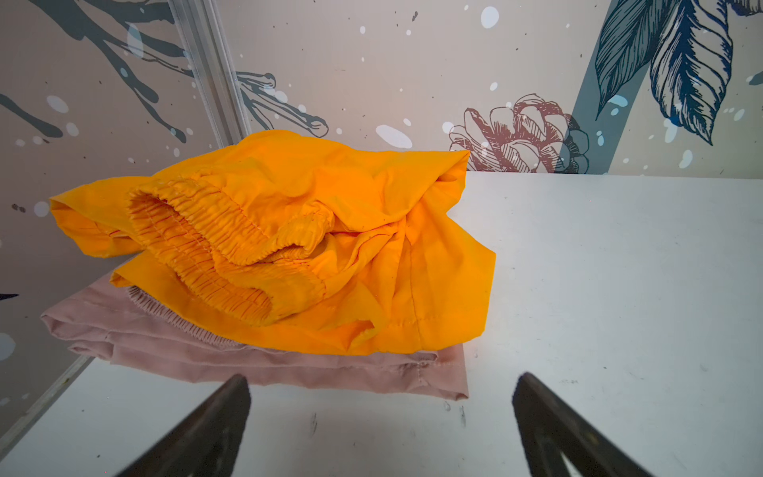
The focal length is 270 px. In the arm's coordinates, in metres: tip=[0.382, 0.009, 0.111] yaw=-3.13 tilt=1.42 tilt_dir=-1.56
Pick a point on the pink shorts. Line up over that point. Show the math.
Pink shorts: at (247, 359)
Where the gripper would land: below the image
Error right in the image ≈ -0.102 m
Error up in the image ≈ 0.072 m
Image right, in the arm's axes = (cos(yaw), sin(yaw)) = (cos(-3.13), sin(-3.13)) = (-1.000, -0.012)
Image up, in the arm's axes = (-sin(yaw), cos(yaw)) = (0.012, -1.000)
Move = error right · image right + error up · image up = -0.102 · (-1.000, -0.012) + 0.072 · (0.012, -1.000) = (0.103, -0.071) m
Target = tip + move = (0.382, 0.009) + (0.103, -0.071) = (0.485, -0.062) m
Length of the move = √(0.103² + (-0.071)²) = 0.125 m
Lined up already (within 0.02 m)? 0.125 ≥ 0.02, so no
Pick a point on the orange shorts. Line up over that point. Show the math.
Orange shorts: at (289, 231)
Where the gripper would land: below the image
Error right in the image ≈ -0.067 m
Error up in the image ≈ 0.120 m
Image right, in the arm's axes = (cos(yaw), sin(yaw)) = (cos(-3.13), sin(-3.13)) = (-1.000, -0.012)
Image up, in the arm's axes = (-sin(yaw), cos(yaw)) = (0.012, -1.000)
Move = error right · image right + error up · image up = -0.067 · (-1.000, -0.012) + 0.120 · (0.012, -1.000) = (0.068, -0.119) m
Target = tip + move = (0.382, 0.009) + (0.068, -0.119) = (0.450, -0.110) m
Length of the move = √(0.068² + (-0.119)²) = 0.137 m
Lined up already (within 0.02 m)? 0.137 ≥ 0.02, so no
